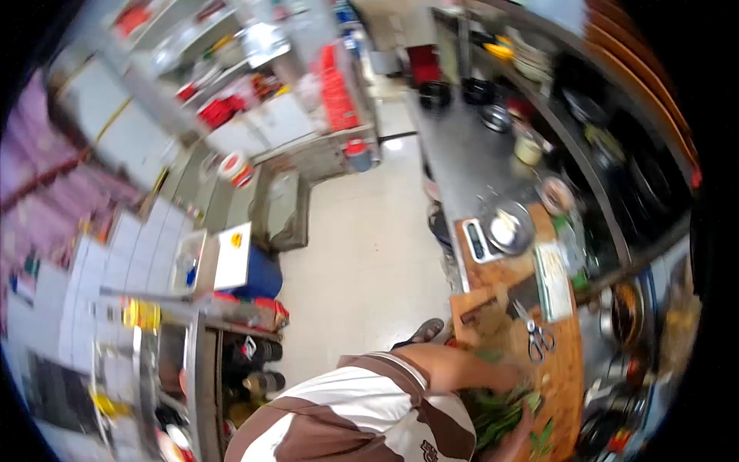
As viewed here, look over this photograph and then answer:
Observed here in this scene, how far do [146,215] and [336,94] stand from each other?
1390 mm

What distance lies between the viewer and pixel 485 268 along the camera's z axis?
584 mm

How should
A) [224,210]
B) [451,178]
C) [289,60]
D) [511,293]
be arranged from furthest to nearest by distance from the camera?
[224,210] → [289,60] → [451,178] → [511,293]

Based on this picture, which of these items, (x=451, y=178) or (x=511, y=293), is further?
(x=451, y=178)

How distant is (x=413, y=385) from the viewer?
0.807 ft

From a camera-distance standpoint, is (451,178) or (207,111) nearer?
(451,178)

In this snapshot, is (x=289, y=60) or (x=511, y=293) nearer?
(x=511, y=293)

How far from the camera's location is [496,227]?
0.58 metres

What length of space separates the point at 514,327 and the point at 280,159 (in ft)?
5.71

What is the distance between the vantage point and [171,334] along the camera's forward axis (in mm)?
975

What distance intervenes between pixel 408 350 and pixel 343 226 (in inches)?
55.66

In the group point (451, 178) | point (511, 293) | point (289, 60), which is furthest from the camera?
point (289, 60)

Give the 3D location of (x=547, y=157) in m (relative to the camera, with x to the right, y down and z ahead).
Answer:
(0.899, -0.383, 0.728)

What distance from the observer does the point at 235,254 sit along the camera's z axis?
127.7 centimetres

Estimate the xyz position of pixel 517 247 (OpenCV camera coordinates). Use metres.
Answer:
(0.477, 0.014, 0.543)

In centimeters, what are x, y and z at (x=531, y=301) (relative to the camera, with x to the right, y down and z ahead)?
(49.7, 16.1, 48.4)

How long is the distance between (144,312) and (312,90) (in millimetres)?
1607

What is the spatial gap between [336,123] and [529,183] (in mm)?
1249

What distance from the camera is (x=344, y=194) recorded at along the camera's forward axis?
1.81 m

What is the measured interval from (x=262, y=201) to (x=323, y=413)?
172.4 cm

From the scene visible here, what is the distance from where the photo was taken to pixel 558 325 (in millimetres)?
434

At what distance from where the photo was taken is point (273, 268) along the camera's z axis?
67.81 inches

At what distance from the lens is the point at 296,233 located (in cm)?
160.9
